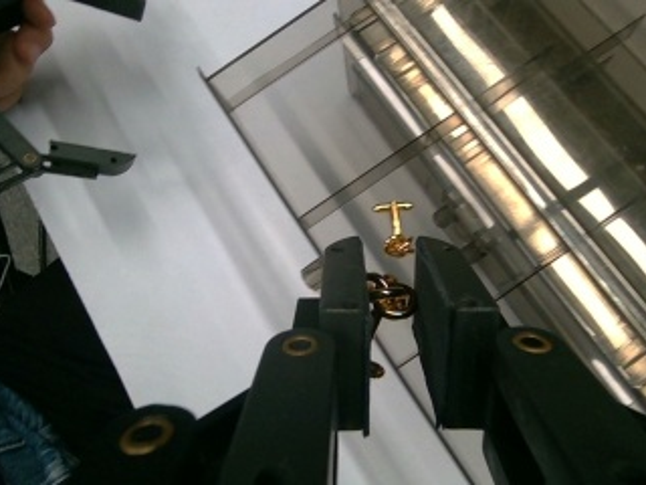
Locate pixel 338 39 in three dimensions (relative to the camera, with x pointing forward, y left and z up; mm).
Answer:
(213, -8, 99)

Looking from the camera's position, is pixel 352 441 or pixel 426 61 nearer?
pixel 426 61

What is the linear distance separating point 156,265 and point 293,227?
89 mm

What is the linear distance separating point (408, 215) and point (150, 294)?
0.541 feet

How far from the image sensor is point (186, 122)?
0.976 ft

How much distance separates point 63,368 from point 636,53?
442 millimetres

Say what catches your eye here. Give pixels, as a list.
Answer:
- box [552,152]

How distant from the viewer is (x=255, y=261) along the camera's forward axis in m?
0.271

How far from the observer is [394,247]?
18.3 cm

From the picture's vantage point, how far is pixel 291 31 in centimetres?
19.1

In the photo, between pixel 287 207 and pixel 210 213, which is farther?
pixel 210 213

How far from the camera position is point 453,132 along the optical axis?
0.179 metres

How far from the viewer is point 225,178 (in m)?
0.285

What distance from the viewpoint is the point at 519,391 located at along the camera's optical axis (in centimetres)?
5.9

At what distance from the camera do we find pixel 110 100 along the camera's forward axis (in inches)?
12.16

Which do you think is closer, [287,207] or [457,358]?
[457,358]

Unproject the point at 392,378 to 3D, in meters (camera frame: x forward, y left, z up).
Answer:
(0.246, -0.040, -0.077)

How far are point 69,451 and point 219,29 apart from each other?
310 millimetres
